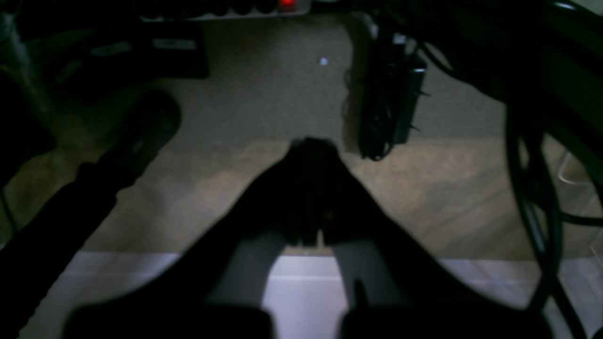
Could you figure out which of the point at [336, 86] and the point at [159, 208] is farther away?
the point at [159, 208]
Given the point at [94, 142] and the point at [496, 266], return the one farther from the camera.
the point at [496, 266]
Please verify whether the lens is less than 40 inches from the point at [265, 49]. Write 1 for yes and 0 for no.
1
